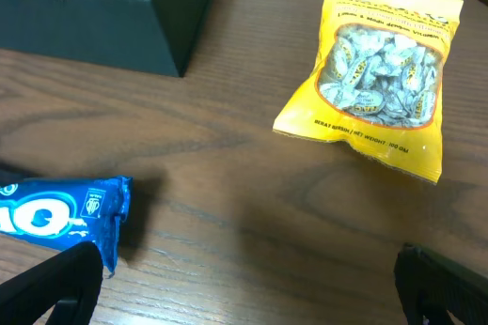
the yellow packet at pixel 365,102 left-right relation to gripper ... right
end effector lateral offset to the Oreo packet at pixel 55,212 ... 10.6 centimeters to the left
the Oreo packet at pixel 55,212 forward offset from the fingertips along the gripper's axis ... 6.7 centimeters
the yellow packet at pixel 365,102 along-axis offset from fingertips ... 12.5 centimeters
hand-cam up/down offset from the gripper axis to the yellow packet at pixel 365,102 ... 1.9 centimeters up
